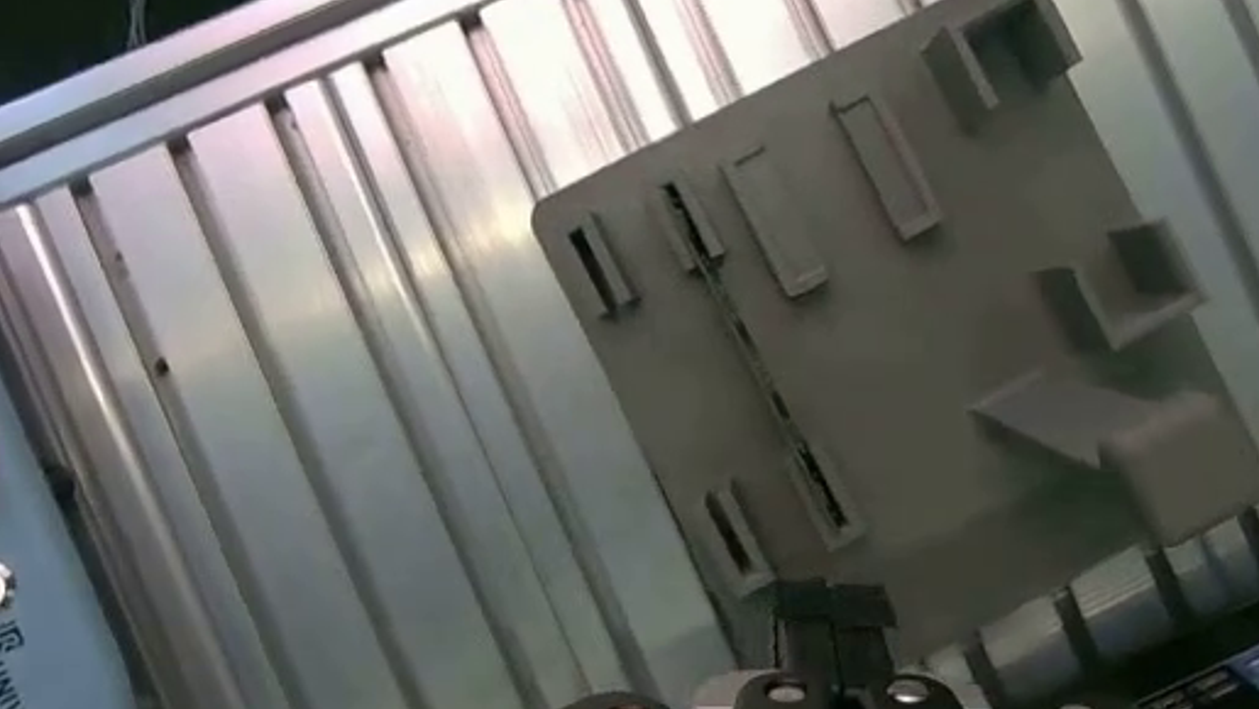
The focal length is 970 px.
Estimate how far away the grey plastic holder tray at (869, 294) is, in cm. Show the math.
Physical size ≈ 21.4 cm
Opposite edges: (778, 81), (1030, 594)
Size in pixels = √((1030 − 778)² + (594 − 81)²) = 572 px
Distance from the camera = focal length × physical size ÷ size in pixels = 970 × 21.4 ÷ 572 = 36.3 cm
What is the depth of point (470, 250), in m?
0.37
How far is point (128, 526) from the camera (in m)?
0.36
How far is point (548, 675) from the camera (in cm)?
36.0
